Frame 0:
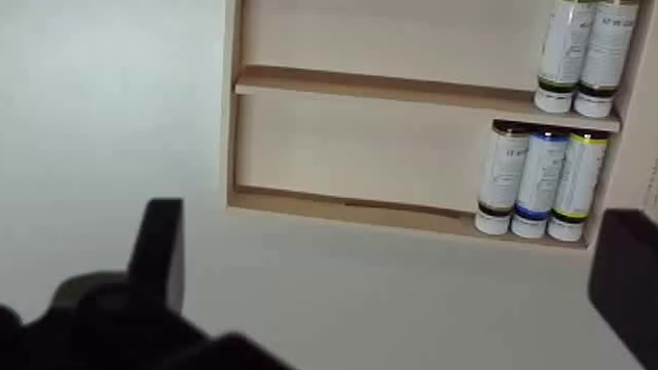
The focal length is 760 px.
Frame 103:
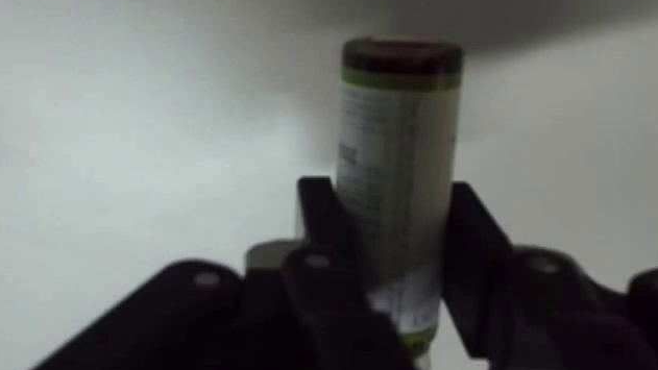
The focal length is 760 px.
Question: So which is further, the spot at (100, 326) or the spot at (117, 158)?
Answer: The spot at (117, 158) is further.

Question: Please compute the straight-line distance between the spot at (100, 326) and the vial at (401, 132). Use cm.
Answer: Straight line: 7.2 centimetres.

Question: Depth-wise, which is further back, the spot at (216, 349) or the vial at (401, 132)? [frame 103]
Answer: Looks like the vial at (401, 132).

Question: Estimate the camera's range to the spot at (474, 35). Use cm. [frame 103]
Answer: Roughly 23.5 centimetres.

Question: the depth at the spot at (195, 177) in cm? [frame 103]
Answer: Looks like 24.5 centimetres.

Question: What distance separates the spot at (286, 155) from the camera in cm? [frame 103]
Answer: 24.4 centimetres, roughly.

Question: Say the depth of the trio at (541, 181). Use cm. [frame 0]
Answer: Depth: 51.9 centimetres.

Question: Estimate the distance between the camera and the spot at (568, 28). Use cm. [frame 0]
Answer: That's 47.4 centimetres.

